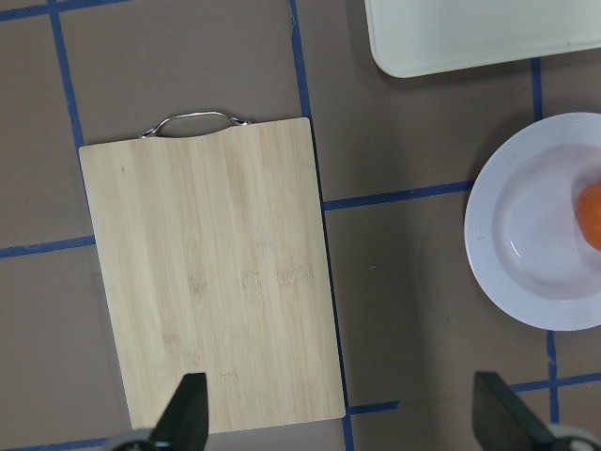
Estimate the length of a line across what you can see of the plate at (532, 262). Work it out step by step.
Physical size ~ 20.6 cm
Edge pixels: (532, 124), (532, 325)
Size in the image = 325 - 124 = 201 px
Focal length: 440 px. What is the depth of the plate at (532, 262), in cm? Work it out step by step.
Distance = focal length * physical size / size in the image = 440 * 20.6 / 201 = 45.1 cm
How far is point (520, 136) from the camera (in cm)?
42.6
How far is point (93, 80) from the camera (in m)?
0.45
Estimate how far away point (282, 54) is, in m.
0.45
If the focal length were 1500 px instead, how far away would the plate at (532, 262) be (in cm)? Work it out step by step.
Distance = focal length * physical size / size in the image = 1500 * 20.6 / 201 = 153.7 cm
